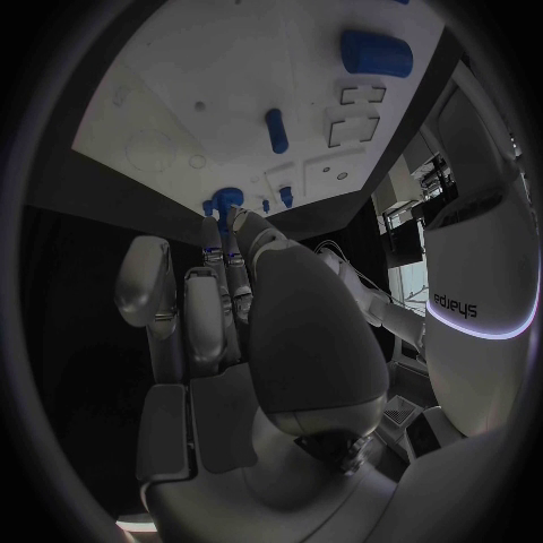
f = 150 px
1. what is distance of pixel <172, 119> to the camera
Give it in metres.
Roughly 0.102 metres.
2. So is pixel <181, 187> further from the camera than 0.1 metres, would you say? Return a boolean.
True
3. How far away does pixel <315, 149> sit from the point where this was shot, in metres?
Roughly 0.196 metres.
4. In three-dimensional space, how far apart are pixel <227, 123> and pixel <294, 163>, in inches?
Roughly 5.0 inches.
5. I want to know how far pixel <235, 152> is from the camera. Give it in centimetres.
Roughly 16.8 centimetres.
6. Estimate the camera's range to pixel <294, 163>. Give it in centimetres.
Roughly 21.8 centimetres.
